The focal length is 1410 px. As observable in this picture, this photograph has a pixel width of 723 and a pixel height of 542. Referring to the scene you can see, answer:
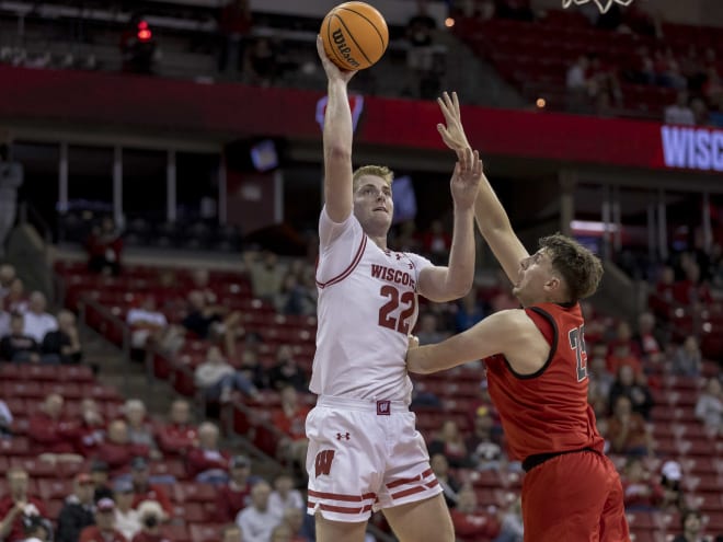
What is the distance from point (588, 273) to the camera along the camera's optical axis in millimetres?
6547

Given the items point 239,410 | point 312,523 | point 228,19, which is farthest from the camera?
point 228,19

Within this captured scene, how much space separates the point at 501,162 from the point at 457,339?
18378mm

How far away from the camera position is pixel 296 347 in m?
18.7

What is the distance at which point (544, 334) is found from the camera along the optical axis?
6.43 m

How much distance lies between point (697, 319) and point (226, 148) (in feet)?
26.8

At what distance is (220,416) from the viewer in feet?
55.4

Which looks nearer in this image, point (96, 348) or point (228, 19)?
point (96, 348)

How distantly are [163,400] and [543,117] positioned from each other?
8926 mm

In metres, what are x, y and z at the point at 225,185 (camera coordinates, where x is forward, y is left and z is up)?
(23.42, 2.27, 1.42)

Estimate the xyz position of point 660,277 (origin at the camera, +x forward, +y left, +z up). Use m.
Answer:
(24.33, -5.15, -0.11)

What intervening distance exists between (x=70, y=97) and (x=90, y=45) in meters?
1.48

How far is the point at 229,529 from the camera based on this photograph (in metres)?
12.6

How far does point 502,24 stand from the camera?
1048 inches

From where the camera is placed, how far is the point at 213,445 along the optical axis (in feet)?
49.5

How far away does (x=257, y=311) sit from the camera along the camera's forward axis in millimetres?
19781

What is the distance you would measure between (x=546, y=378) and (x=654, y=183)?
20194mm

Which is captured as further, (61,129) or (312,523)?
(61,129)

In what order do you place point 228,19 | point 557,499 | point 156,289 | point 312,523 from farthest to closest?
point 228,19 → point 156,289 → point 312,523 → point 557,499

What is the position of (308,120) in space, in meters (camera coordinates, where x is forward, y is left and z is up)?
(21.94, 0.83, 2.34)

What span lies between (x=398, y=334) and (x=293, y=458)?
9155 mm

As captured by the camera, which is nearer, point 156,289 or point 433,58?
point 156,289

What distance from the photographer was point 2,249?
20.7 m
